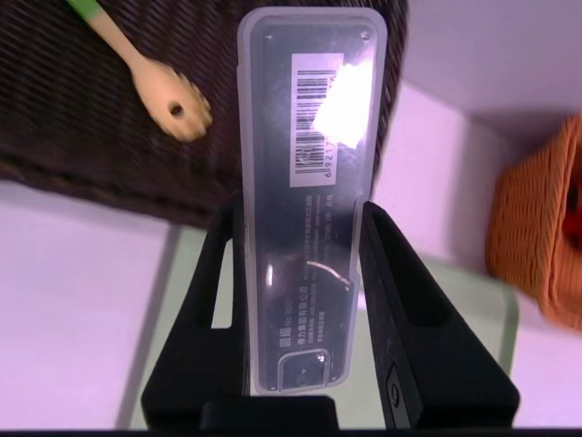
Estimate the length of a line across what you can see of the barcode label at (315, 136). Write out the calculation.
Physical span ≈ 4.2 cm
Edge pixels: (315, 185), (317, 53)
Span in the image = √((317 − 315)² + (185 − 53)²) = 132 px
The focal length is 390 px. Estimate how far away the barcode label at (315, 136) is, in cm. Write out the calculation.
Distance = focal length × physical span / span in the image = 390 × 4.2 / 132 = 12.4 cm
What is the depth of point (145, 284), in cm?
28.6
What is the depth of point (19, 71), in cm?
25.1
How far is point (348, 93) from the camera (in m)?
0.123
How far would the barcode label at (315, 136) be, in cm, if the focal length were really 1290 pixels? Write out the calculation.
Distance = focal length × physical span / span in the image = 1290 × 4.2 / 132 = 41.0 cm
